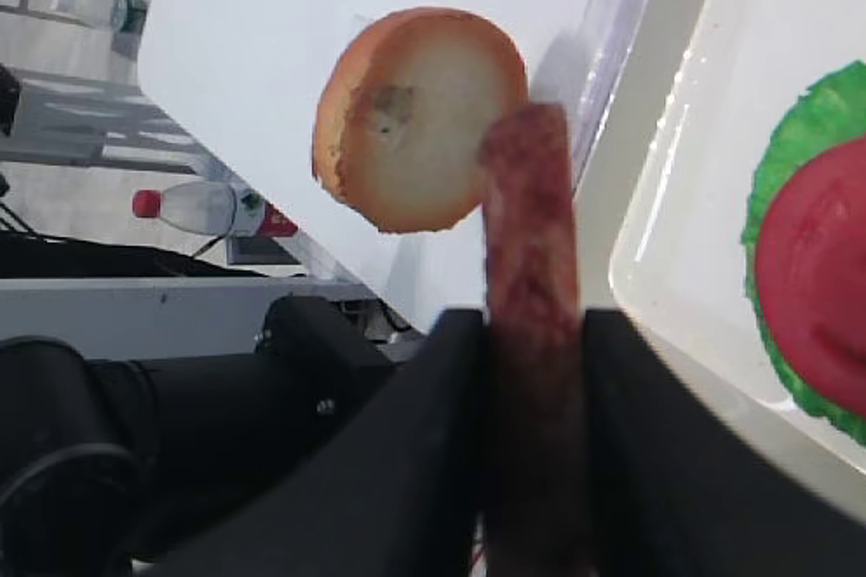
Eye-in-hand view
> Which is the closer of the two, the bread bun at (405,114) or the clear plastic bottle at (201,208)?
the bread bun
